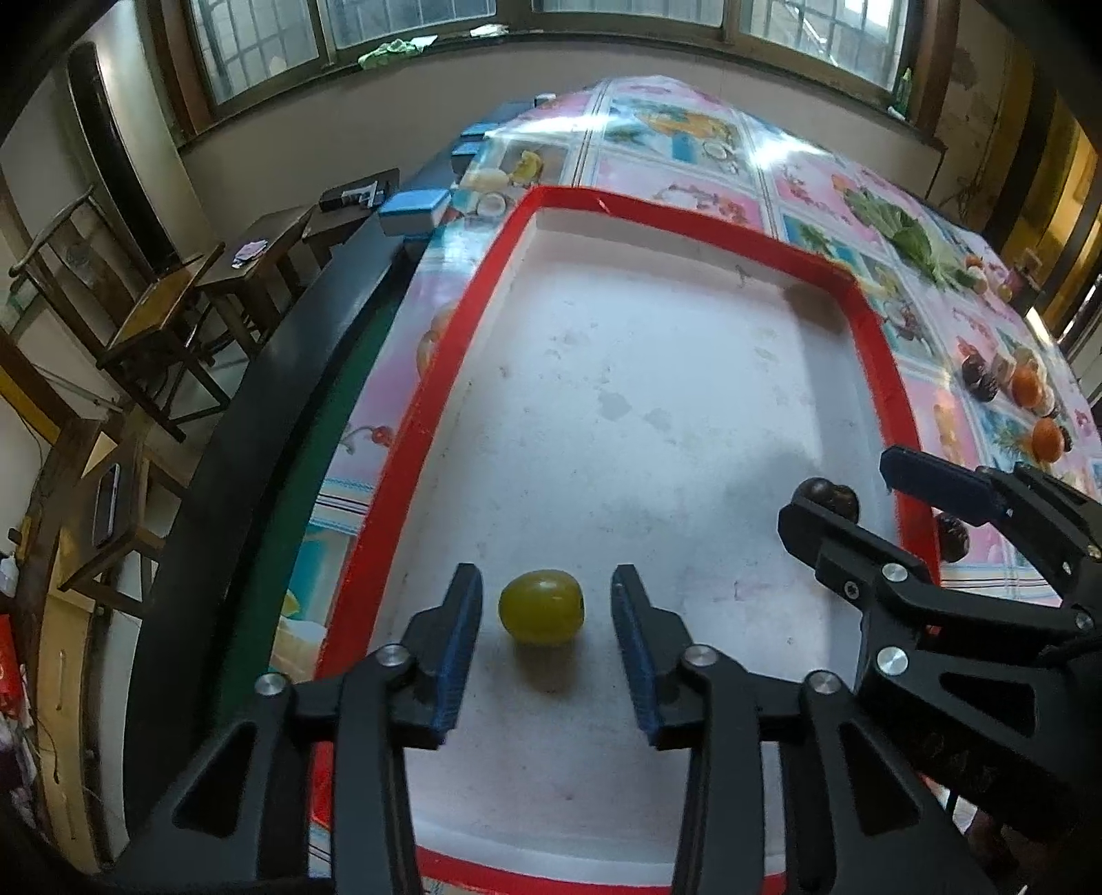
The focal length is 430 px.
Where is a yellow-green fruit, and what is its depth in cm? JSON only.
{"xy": [541, 607], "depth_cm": 11.0}
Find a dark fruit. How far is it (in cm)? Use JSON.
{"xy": [839, 498], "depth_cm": 12.4}
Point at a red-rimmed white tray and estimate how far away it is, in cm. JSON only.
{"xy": [637, 380], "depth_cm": 17.1}
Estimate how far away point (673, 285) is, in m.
0.199
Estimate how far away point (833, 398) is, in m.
0.171
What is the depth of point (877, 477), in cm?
15.1
